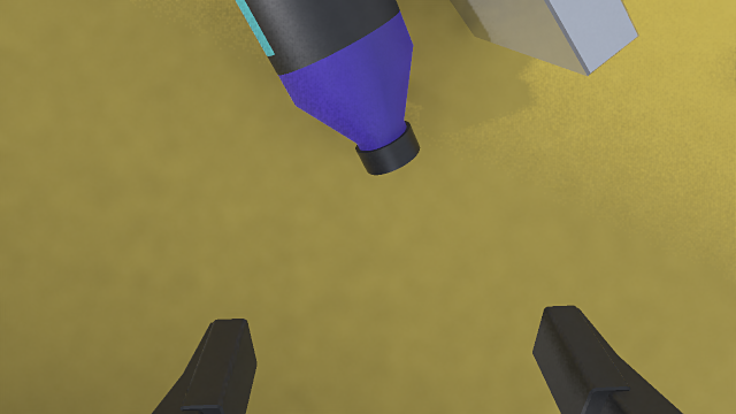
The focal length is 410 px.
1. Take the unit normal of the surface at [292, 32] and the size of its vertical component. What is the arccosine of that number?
about 25 deg
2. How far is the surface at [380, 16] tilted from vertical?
about 49 deg
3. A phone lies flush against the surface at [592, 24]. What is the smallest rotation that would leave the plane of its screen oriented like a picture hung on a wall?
about 90 deg
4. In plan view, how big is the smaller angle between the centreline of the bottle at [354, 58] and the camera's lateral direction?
about 65 deg
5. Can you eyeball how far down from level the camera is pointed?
about 61 deg
